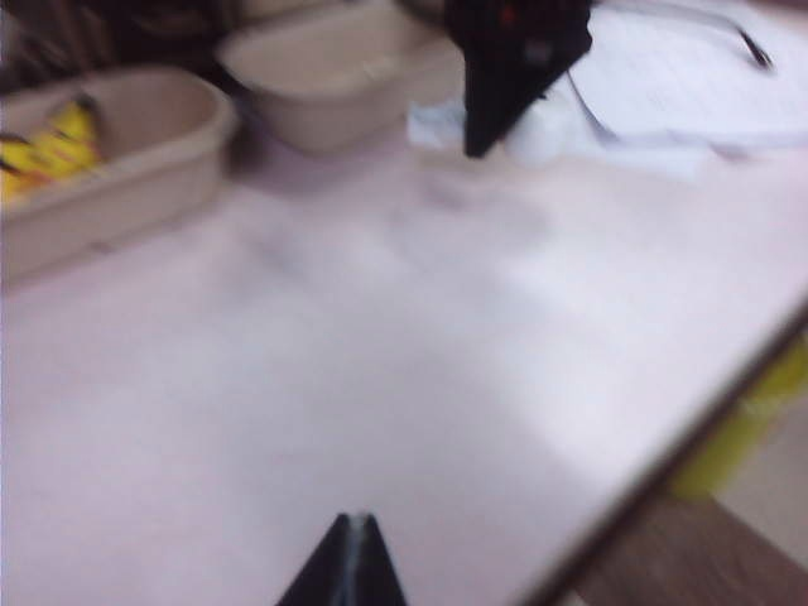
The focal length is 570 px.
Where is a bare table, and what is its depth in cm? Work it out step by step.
Location: (380, 380)
Endpoints: (11, 379), (729, 379)
Size in pixels = 729 − 11 = 718 px
Real size ≈ 29.6 cm
Depth = focal length × real size / size in pixels = 570 × 29.6 / 718 = 23.5 cm
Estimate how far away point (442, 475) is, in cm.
20.6
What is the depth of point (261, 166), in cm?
35.6
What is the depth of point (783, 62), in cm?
46.4
